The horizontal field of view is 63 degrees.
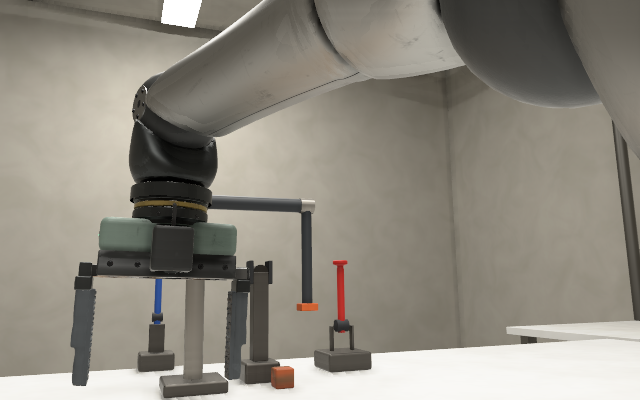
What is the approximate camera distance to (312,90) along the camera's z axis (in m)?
0.33

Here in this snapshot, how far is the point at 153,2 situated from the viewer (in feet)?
15.60

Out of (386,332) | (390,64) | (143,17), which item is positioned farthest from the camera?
(386,332)

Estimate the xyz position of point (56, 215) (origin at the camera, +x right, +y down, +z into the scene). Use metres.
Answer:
(-2.267, 0.133, 4.489)

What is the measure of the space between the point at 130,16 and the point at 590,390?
5036 mm

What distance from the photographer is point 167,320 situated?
4665mm

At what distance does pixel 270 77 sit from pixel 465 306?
568.3 cm

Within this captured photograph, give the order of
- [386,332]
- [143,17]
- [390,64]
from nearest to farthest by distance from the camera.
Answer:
[390,64], [143,17], [386,332]

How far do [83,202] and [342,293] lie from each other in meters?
3.74

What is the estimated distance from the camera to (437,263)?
5.74 metres

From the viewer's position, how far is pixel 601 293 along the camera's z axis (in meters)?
4.04

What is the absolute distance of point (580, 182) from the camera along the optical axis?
168.50 inches

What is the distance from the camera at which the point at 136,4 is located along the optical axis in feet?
15.70

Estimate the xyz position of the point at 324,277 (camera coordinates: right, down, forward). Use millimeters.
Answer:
(45, 780, 5252)

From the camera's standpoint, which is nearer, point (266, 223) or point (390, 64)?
point (390, 64)

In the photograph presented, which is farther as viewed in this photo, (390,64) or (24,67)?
(24,67)

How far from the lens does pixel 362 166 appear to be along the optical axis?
560.8 cm

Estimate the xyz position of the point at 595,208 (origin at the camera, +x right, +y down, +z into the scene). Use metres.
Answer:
(2.182, 0.067, 4.132)

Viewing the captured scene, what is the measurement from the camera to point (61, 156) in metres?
4.58

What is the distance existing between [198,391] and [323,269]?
4149 mm

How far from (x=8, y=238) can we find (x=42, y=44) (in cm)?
174.9

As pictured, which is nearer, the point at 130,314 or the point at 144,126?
the point at 144,126

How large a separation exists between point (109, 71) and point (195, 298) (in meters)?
4.24
